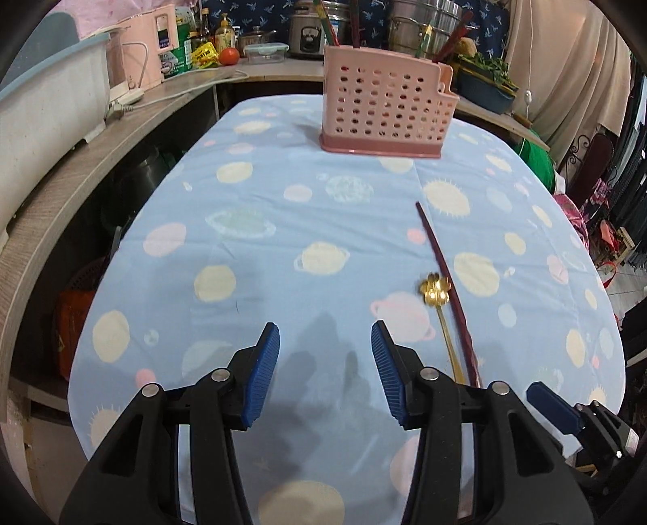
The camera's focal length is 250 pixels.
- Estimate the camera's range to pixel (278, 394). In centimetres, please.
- Around 13.8 centimetres.
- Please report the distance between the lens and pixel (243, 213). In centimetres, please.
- Pixel (243, 213) sits about 22.9 centimetres away.
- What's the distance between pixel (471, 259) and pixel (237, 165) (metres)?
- Estimated: 0.286 metres.
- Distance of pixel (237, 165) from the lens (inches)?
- Estimated at 11.0 inches.
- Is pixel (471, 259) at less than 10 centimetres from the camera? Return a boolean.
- False
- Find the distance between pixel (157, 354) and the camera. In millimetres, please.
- Depth: 142 millimetres.
